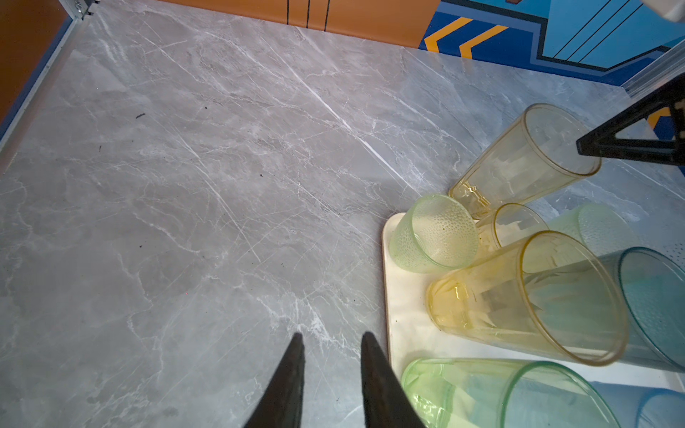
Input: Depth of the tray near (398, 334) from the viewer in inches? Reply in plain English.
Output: It's 10.5 inches away.
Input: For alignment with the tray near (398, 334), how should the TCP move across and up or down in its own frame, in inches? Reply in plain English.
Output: You'd move 2.9 inches right and 5.8 inches down.
